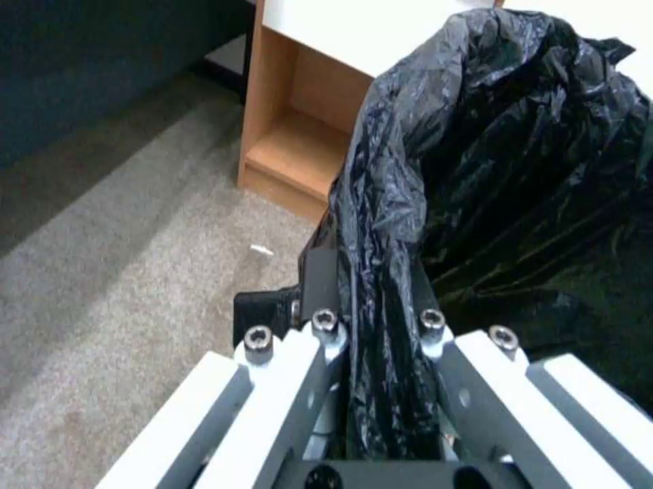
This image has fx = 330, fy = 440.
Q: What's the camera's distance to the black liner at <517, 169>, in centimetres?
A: 18.3
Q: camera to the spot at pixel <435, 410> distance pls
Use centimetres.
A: 8.7
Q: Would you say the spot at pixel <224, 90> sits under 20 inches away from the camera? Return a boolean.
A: false
